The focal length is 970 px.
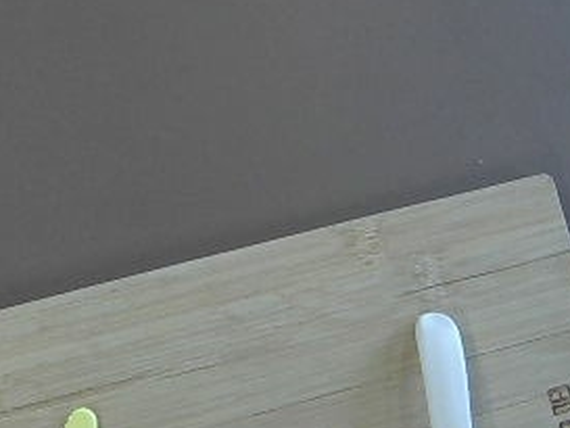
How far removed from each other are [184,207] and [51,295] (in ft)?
0.215

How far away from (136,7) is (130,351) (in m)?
0.146

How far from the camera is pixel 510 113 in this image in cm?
43.3

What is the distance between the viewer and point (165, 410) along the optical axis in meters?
0.384

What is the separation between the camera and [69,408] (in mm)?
378

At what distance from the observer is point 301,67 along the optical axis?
42.0cm

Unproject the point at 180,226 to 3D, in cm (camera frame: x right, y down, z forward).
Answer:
(-4.4, 0.5, 40.5)

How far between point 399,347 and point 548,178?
9.6cm

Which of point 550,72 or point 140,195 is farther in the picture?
point 550,72

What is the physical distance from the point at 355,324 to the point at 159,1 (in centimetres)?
16.0

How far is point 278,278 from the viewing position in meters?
0.396

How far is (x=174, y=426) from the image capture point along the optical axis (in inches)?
15.10

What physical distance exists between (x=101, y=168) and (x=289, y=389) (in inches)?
4.64

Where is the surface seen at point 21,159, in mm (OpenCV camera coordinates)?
(-110, -22, 397)

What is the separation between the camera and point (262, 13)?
1.377 ft

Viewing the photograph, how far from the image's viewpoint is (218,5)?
417 mm

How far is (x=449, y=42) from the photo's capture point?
0.432 meters

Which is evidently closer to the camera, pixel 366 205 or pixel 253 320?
pixel 253 320

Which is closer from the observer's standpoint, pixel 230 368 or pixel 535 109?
pixel 230 368

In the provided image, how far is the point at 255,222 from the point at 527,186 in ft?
0.375

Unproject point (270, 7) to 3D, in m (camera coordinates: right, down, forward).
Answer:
(-0.006, -0.090, 0.420)
